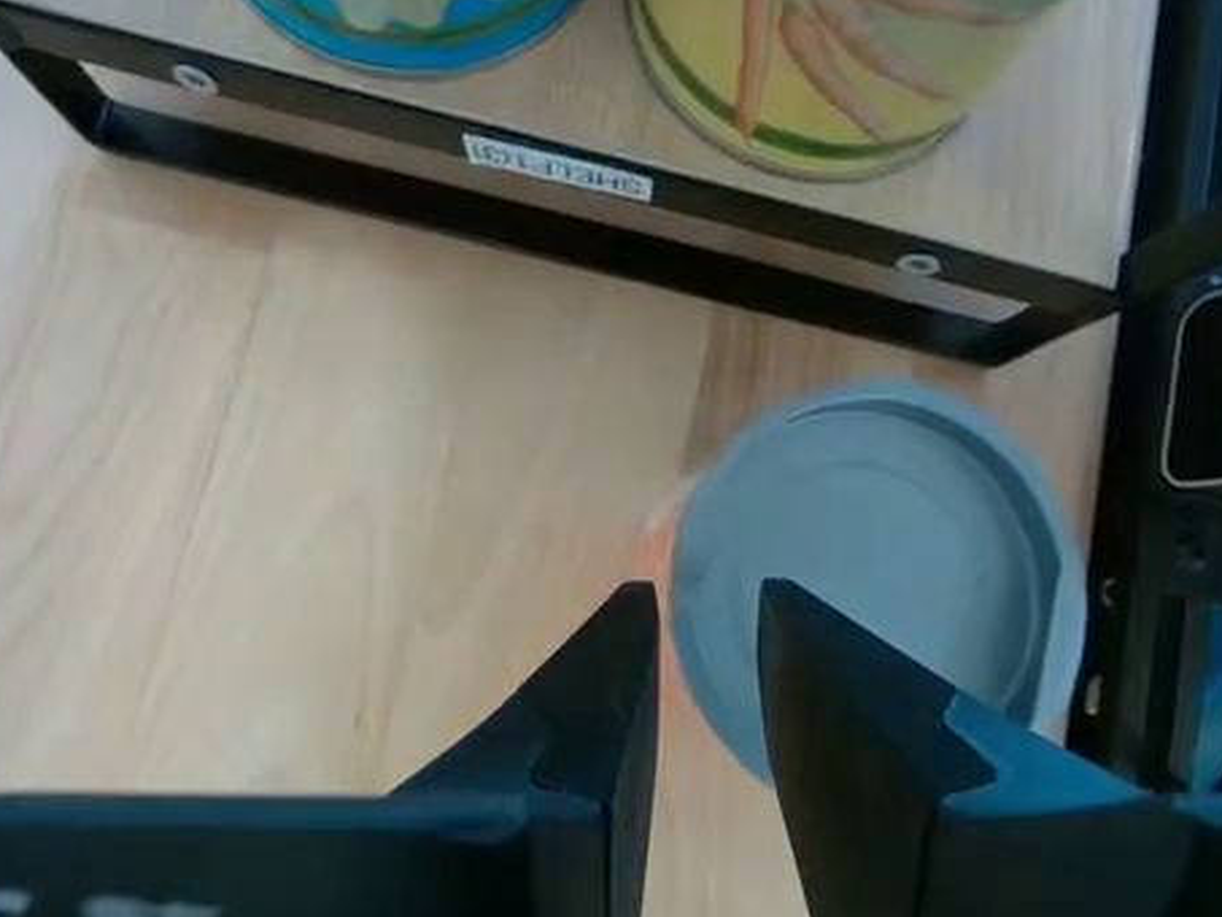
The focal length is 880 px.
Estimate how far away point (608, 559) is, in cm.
18.3
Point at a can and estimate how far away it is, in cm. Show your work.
Pixel: (432, 25)
Endpoints: (273, 24), (559, 24)
Apparent span = 559 - 273 = 286 px
True span ≈ 4.7 cm
Distance = focal length × true span / apparent span = 880 × 4.7 / 286 = 14.5 cm
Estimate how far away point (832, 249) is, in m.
0.16
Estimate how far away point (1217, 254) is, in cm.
13.8
